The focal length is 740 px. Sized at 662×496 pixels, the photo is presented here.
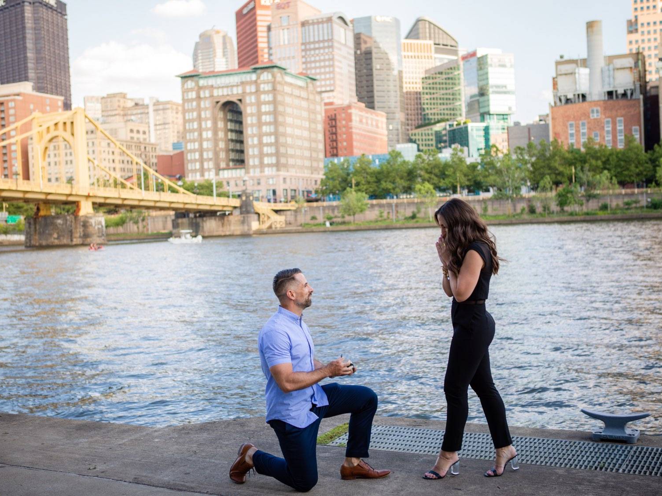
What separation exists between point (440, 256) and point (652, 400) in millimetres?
5470

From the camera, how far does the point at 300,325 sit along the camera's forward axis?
5.70 m

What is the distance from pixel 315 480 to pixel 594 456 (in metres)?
2.33

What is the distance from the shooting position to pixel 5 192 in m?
72.3

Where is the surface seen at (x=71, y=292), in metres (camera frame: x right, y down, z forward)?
(-10.85, 1.85, 30.93)

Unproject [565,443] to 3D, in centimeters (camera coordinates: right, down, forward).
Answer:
(205, 171, 642)

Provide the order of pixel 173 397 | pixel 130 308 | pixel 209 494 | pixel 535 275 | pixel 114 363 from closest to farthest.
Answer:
1. pixel 209 494
2. pixel 173 397
3. pixel 114 363
4. pixel 130 308
5. pixel 535 275

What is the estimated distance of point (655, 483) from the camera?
5.30m

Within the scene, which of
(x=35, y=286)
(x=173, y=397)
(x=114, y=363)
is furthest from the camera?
(x=35, y=286)

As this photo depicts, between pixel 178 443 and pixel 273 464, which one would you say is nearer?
pixel 273 464

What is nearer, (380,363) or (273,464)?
(273,464)

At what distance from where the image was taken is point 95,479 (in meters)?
5.75

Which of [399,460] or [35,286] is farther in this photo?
[35,286]

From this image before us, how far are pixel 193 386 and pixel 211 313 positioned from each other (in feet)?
32.5

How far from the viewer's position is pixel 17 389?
39.6ft

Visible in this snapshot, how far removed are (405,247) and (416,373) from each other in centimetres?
4390

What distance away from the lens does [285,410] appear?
561 cm

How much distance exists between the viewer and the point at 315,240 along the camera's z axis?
79571 millimetres

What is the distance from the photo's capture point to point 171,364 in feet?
45.4

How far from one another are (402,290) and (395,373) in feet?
45.6

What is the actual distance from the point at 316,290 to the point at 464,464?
2136cm

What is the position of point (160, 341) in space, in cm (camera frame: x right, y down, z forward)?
(-388, 213, 1682)

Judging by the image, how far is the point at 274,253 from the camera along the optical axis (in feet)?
186
